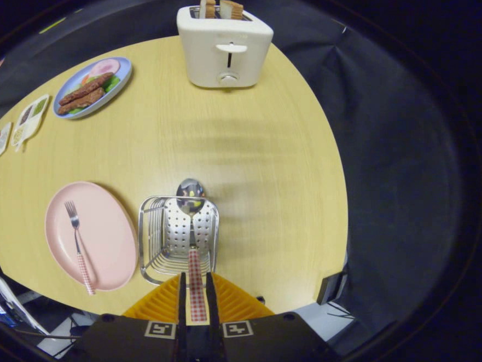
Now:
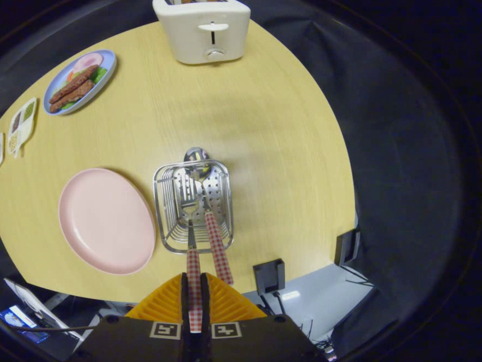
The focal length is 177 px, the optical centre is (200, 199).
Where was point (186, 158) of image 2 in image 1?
[179, 190]
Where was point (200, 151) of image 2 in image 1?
[195, 186]
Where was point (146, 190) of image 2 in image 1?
[134, 215]
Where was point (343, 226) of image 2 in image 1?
[331, 269]
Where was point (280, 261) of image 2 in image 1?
[260, 298]
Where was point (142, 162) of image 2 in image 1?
[135, 183]
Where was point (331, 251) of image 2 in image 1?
[314, 292]
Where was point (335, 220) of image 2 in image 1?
[323, 262]
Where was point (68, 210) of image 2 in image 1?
[55, 216]
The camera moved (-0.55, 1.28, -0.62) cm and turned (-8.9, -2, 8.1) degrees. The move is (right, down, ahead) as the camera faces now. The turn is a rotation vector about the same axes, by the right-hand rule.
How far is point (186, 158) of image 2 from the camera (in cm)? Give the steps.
Match in image 1: (179, 190)
Lens distortion: too large to triangulate
Depth by eye ≈ 25.2 cm
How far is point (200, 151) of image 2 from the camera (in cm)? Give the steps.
Match in image 1: (195, 186)
Lens distortion: too large to triangulate
Depth by eye ≈ 24.8 cm
